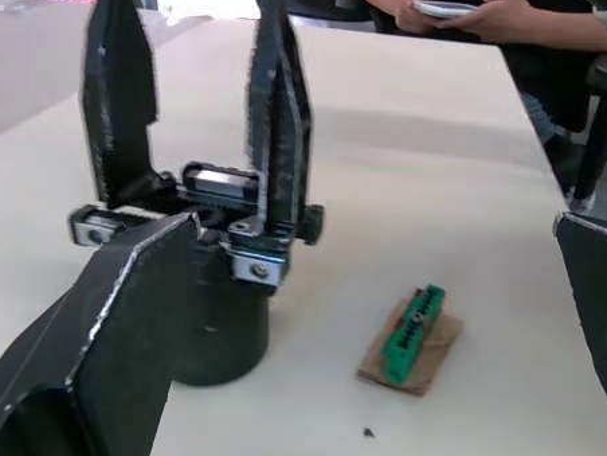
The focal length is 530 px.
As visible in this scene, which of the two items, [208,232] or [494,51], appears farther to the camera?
[494,51]

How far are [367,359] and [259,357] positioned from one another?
44 millimetres

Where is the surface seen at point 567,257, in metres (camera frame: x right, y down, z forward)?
(0.049, 0.006, 0.096)

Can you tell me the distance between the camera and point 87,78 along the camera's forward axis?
0.170 metres

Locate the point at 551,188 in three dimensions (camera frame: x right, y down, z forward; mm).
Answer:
(167, -26, 346)

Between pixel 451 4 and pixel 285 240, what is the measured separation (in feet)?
2.642

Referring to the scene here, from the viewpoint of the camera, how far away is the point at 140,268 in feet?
0.253

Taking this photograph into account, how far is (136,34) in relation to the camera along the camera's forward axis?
0.173 meters

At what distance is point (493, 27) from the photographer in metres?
0.826

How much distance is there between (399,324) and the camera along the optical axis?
0.739 ft

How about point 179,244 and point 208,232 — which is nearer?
point 179,244

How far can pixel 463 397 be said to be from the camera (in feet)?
0.672

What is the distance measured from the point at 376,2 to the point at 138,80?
92.8 cm

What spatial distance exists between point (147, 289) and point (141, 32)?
12.4cm

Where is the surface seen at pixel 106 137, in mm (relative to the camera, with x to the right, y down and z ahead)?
(-65, -30, 177)

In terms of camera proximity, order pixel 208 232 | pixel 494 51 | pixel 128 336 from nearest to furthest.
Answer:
pixel 128 336, pixel 208 232, pixel 494 51

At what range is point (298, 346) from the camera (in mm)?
229

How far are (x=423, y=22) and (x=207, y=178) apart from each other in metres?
0.784

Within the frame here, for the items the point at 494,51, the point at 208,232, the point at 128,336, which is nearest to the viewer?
the point at 128,336

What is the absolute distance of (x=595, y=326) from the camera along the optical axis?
0.086 m

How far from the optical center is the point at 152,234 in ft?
0.279

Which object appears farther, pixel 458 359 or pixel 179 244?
pixel 458 359

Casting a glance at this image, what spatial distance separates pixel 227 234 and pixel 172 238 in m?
0.088
